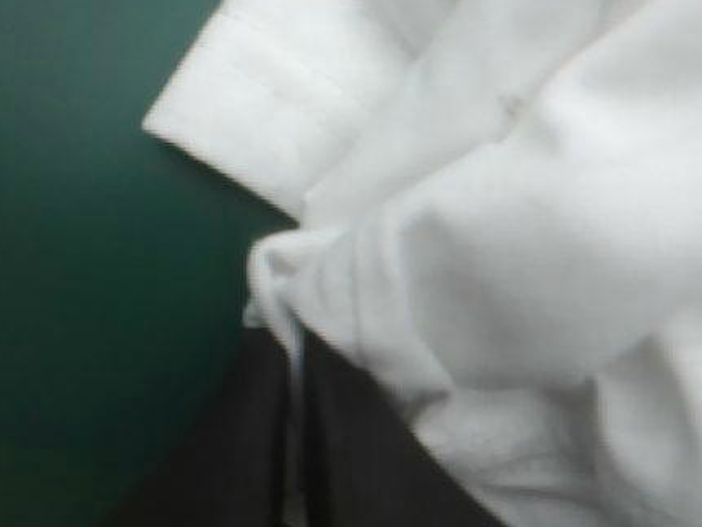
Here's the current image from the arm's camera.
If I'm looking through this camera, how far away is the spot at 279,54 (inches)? 4.6
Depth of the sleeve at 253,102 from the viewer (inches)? 4.6
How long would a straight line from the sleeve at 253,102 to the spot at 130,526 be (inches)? 2.6
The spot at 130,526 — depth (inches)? 2.8
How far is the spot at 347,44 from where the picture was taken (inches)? 4.7
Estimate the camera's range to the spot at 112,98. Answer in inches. 4.6
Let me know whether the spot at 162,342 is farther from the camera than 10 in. No
